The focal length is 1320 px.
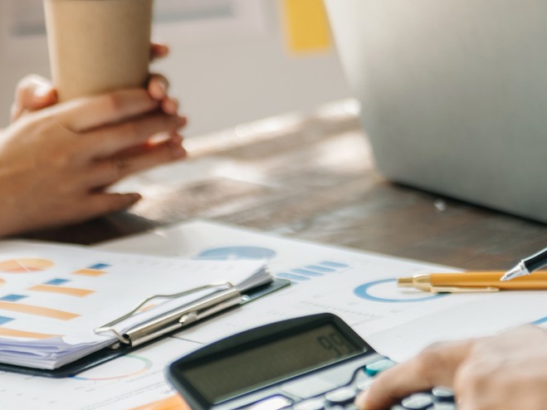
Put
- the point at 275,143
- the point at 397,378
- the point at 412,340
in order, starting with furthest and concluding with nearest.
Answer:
the point at 275,143, the point at 412,340, the point at 397,378

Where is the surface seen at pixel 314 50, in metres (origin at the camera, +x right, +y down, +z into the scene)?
(0.09, -0.34, 2.90)

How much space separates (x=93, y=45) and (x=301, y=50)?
1.77 m

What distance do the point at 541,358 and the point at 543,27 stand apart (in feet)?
1.47

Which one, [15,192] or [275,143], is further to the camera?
[275,143]

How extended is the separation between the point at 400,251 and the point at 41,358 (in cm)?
34

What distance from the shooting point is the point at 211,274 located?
3.23ft

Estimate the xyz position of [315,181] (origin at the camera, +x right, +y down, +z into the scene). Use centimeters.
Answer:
(4, -2, 131)

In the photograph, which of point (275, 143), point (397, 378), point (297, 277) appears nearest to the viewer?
point (397, 378)

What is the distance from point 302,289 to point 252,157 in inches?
18.1

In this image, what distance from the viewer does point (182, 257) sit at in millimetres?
1083

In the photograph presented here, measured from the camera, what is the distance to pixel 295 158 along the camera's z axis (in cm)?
141

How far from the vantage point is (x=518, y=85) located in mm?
1061

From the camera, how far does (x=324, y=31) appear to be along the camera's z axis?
2911 millimetres

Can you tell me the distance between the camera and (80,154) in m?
1.17

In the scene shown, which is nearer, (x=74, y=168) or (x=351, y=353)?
(x=351, y=353)

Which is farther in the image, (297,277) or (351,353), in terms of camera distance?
(297,277)

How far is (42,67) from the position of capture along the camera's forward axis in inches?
107

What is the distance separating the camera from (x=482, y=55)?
3.54ft

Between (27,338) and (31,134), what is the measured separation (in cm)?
35

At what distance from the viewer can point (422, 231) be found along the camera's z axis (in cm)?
112

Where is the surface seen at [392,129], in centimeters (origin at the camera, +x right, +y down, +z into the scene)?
(11, -7, 125)

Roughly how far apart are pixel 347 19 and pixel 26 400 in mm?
582
